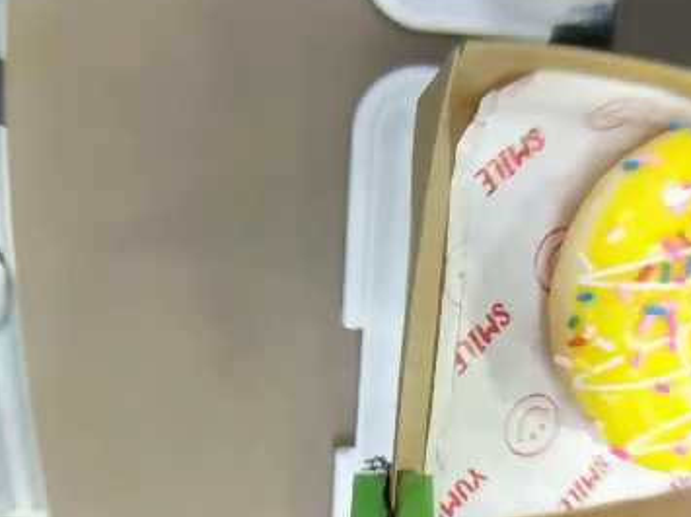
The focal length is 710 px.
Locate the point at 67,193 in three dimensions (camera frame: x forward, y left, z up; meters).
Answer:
(0.471, 0.195, 0.049)

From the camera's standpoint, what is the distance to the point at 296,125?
1.553ft

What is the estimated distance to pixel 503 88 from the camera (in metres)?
0.14

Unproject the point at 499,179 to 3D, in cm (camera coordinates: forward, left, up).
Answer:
(15.4, -3.4, 1.8)

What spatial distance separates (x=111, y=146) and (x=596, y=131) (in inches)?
15.03

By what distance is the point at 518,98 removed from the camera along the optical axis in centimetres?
14.6

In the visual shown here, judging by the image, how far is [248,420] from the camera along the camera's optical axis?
0.53 meters

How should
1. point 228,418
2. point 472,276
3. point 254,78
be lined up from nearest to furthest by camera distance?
point 472,276 → point 254,78 → point 228,418

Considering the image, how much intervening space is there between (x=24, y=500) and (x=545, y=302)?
2.321ft

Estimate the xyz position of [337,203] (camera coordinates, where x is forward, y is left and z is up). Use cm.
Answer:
(49.0, 0.5, 3.9)

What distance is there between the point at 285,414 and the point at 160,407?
0.315 feet

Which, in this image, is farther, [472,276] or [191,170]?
[191,170]

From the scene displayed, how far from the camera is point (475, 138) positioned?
150mm

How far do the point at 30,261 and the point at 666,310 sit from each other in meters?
0.45

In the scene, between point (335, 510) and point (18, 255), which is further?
point (335, 510)

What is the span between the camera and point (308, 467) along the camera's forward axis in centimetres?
54.1

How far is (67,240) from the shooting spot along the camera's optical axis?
478 mm

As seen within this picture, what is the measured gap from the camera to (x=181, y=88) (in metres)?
0.46

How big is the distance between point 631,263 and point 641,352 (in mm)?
22

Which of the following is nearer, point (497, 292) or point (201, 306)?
point (497, 292)

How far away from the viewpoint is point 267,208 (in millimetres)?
487

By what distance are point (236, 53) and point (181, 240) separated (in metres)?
0.13

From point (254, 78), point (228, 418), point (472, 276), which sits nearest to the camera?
point (472, 276)
